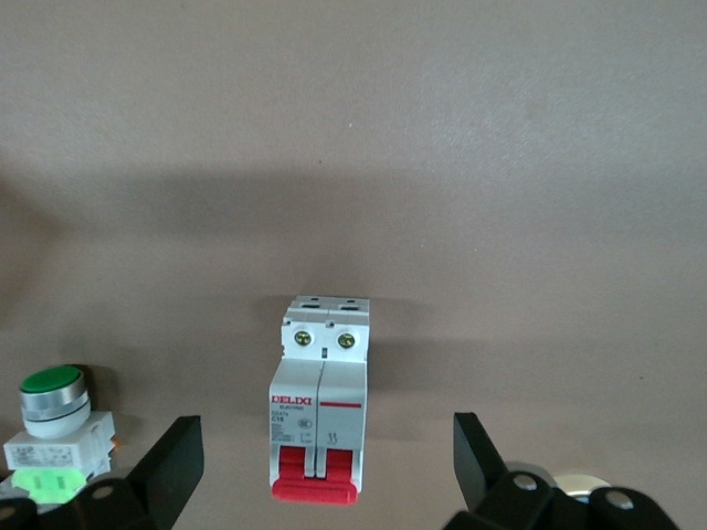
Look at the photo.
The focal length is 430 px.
Along the viewing direction, how far away is the spot at 99,359?
230 mm.
If I'm looking through this camera, how far away is the spot at 136,377?
232 mm.
Would you say the spot at 486,313 sits under 450 mm away from the camera? Return a boolean.
True
Of the spot at 228,324 and the circuit breaker near 320,414, which is a longer way from the camera?
The spot at 228,324.
please estimate depth for the spot at 265,301
219 mm.
How far apart are the circuit breaker near 320,414 and the spot at 587,211 in real space, point to point?
155 mm.
depth from camera for the spot at 587,211
203 mm.
